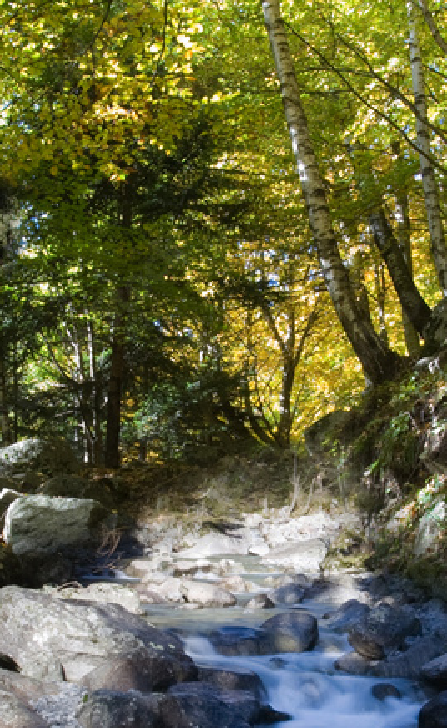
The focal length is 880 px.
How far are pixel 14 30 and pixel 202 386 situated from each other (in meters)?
5.68

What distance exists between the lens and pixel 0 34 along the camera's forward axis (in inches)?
376

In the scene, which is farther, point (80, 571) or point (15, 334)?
point (15, 334)

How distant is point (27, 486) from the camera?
11360mm

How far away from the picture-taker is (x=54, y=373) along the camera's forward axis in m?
16.2

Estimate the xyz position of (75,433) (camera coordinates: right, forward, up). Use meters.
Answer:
(-2.80, 16.51, -1.30)

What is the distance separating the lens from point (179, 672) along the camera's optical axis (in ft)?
18.1

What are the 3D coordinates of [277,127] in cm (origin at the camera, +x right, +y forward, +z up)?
(81, 1306, 354)

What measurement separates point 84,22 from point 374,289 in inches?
403

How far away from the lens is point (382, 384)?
1005 centimetres

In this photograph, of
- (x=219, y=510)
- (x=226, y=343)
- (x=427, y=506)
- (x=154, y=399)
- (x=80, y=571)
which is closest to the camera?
(x=427, y=506)

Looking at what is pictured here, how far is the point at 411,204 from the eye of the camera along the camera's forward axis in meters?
14.9

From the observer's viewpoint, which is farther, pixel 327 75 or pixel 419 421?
pixel 327 75

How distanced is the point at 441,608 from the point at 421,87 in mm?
6126

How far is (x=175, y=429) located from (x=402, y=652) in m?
7.62

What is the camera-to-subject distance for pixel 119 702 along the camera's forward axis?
15.6 ft

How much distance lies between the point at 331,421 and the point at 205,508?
6.62ft

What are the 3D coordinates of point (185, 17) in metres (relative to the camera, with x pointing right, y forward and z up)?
(-0.43, 9.87, 3.95)

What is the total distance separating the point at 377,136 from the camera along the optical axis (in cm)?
1259

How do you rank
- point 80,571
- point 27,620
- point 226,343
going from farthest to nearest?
point 226,343, point 80,571, point 27,620

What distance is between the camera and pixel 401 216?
50.7ft

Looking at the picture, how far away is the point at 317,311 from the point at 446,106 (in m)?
5.54

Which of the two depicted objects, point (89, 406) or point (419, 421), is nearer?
point (419, 421)
